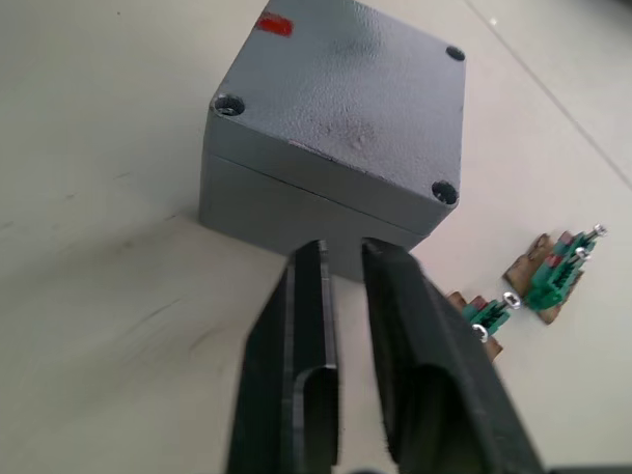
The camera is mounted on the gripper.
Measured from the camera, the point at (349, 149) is 0.110 metres away.
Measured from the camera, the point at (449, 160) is 0.120 metres away.
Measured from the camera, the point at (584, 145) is 0.261 metres away.
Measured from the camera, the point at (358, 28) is 0.141 metres away.
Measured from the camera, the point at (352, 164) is 0.108 metres away.
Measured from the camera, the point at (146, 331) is 0.129 metres away.
